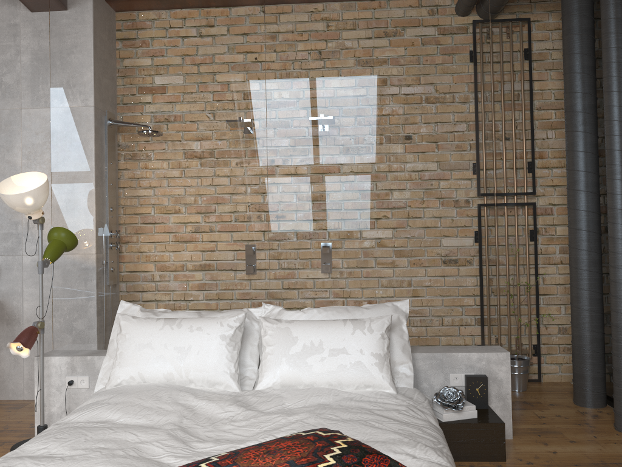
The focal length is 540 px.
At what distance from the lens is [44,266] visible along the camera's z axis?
3.12 meters

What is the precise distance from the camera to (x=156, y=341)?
2830 millimetres

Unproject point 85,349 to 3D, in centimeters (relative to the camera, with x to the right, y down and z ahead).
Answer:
(-144, 74, 345)

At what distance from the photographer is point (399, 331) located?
3.02 metres

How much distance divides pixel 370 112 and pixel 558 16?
2148 mm

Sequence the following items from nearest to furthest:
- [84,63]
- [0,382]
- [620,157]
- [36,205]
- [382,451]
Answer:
[382,451]
[36,205]
[620,157]
[84,63]
[0,382]

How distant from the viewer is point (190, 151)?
3435 mm

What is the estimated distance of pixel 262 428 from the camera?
2.21m

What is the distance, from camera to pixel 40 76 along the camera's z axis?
4156 mm

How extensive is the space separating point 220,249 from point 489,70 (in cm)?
201

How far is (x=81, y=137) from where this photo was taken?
348 centimetres

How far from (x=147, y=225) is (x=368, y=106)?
62.6 inches

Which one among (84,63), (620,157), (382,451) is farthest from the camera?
(84,63)

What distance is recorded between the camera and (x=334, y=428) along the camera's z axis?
81.6 inches

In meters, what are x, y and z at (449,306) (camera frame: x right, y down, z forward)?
(0.86, 0.45, 3.32)

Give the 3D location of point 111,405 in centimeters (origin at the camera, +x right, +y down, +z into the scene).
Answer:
(-92, 79, 248)

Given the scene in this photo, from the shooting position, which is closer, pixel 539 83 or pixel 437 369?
pixel 437 369

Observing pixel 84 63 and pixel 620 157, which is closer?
pixel 620 157

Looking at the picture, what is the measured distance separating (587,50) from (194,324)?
314cm

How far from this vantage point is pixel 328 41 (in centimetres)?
340

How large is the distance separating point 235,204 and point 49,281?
1.77 meters

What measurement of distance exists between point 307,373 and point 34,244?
2608 millimetres

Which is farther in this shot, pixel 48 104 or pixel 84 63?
pixel 48 104
